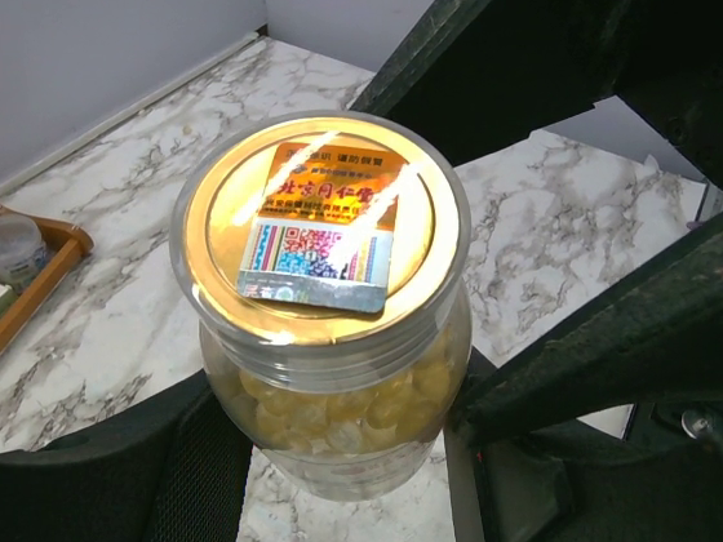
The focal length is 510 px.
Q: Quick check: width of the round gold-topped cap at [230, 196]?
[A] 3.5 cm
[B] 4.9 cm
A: [A]
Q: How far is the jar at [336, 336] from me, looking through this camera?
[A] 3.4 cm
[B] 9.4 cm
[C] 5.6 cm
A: [C]
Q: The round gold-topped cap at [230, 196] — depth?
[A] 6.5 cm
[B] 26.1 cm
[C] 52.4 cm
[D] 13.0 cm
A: [A]
